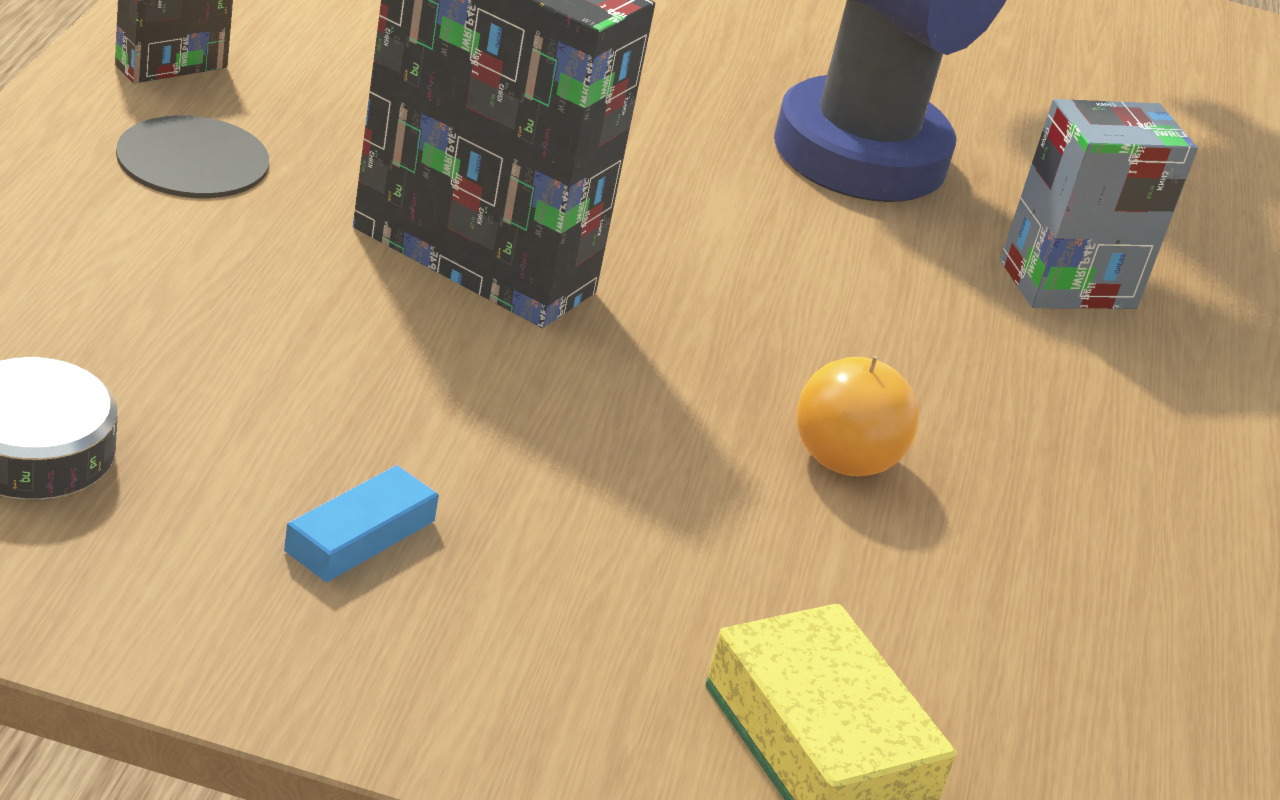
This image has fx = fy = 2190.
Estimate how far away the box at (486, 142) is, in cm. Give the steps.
True size ≈ 16.1 cm
Opposite edges: (366, 118), (621, 169)
Size in the image = √((621 - 366)² + (169 - 118)²) = 260 px
Depth = focal length · true size / size in the image = 2190 · 16.1 / 260 = 135.6 cm
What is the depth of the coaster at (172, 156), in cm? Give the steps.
True size ≈ 9.7 cm
Opposite edges: (116, 156), (268, 156)
Size in the image = 268 - 116 = 152 px
Depth = focal length · true size / size in the image = 2190 · 9.7 / 152 = 139.8 cm
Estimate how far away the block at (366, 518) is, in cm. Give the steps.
True size ≈ 8.1 cm
Opposite edges: (296, 559), (425, 485)
Size in the image = √((425 - 296)² + (559 - 485)²) = 149 px
Depth = focal length · true size / size in the image = 2190 · 8.1 / 149 = 119.1 cm
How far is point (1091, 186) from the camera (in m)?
1.41
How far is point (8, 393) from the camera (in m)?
1.13
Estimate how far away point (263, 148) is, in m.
1.44
